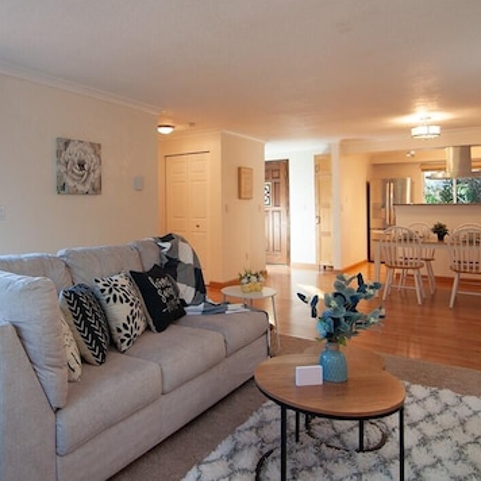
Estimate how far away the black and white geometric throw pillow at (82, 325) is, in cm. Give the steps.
Edge pixels: (72, 285), (104, 363)
Actual size ≈ 42.3 cm
Size in the image = sqrt((104 - 72)^2 + (363 - 285)^2) = 84 px
Focal length ≈ 440 px
Distance = focal length * actual size / size in the image = 440 * 42.3 / 84 = 221.6 cm
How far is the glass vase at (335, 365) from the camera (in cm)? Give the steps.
Edge pixels: (328, 342), (337, 383)
Actual size ≈ 18.8 cm
Size in the image = sqrt((337 - 328)^2 + (383 - 342)^2) = 42 px
Distance = focal length * actual size / size in the image = 440 * 18.8 / 42 = 197.0 cm
